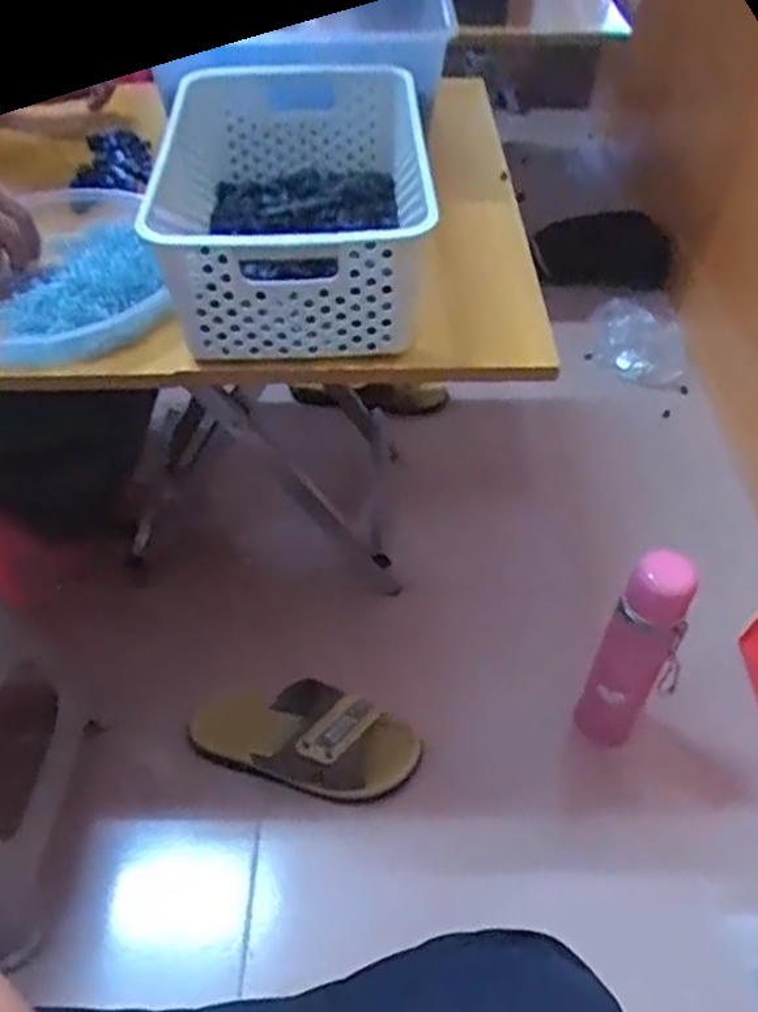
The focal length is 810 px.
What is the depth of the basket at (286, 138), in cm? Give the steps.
Edge pixels: (137, 214), (439, 212)
Real span ≈ 24.2 cm
Apparent span = sqrt((439 - 137)^2 + (214 - 212)^2) = 302 px
Depth = focal length * real span / apparent span = 810 * 24.2 / 302 = 64.9 cm
